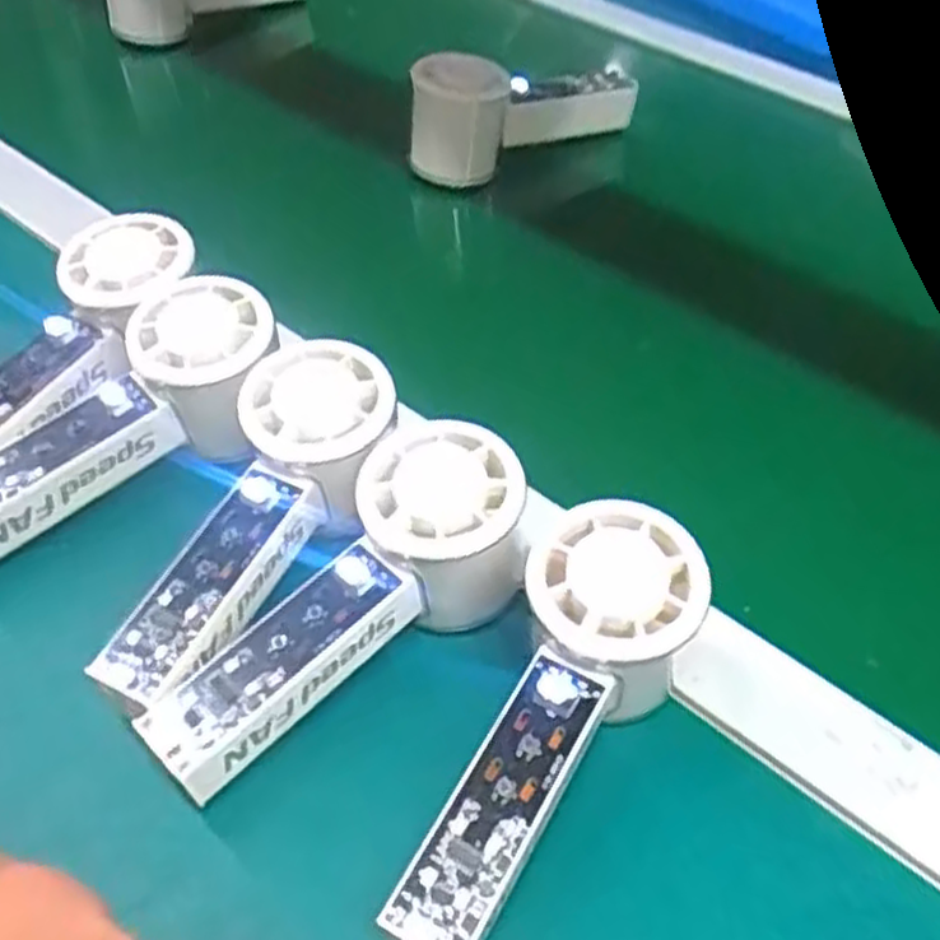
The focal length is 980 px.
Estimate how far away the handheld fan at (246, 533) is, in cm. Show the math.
Edges: (340, 340), (133, 717)
Physical size ≈ 15.5 cm
Size in pixels = √((340 - 133)² + (717 - 340)²) = 430 px
Distance from the camera = focal length · physical size / size in pixels = 980 · 15.5 / 430 = 35.3 cm
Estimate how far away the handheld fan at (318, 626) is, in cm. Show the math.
Edges: (512, 448), (196, 806)
Physical size ≈ 16.0 cm
Size in pixels = √((512 - 196)² + (806 - 448)²) = 478 px
Distance from the camera = focal length · physical size / size in pixels = 980 · 16.0 / 478 = 32.8 cm
